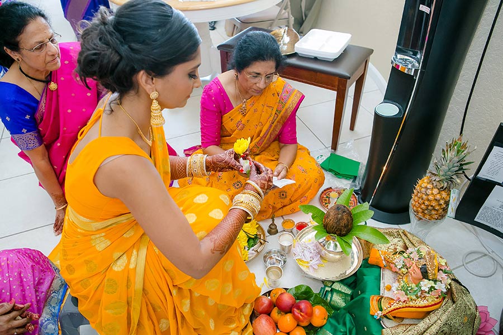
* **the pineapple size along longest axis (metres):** 0.30
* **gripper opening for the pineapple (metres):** 0.10
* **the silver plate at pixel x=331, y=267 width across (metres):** 0.24
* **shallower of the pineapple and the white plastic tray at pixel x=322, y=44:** pineapple
